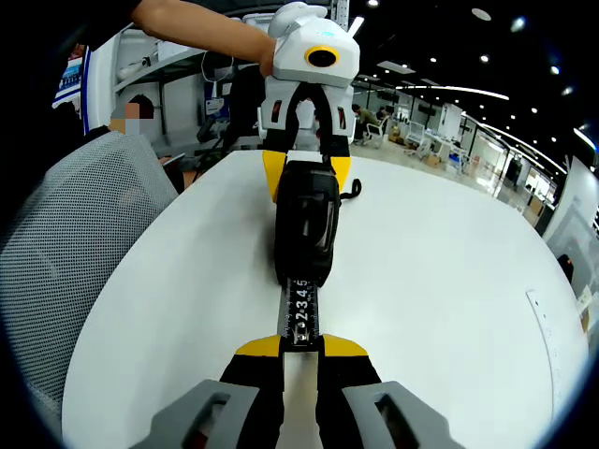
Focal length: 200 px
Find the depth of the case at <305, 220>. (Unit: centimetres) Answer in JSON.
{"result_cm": 13}
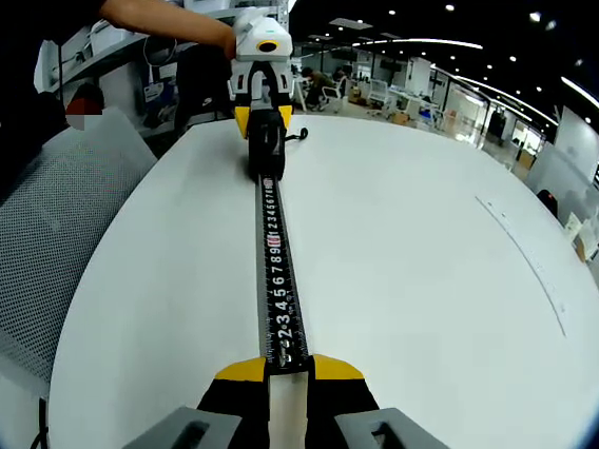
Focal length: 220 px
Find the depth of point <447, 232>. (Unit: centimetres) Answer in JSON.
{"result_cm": 23}
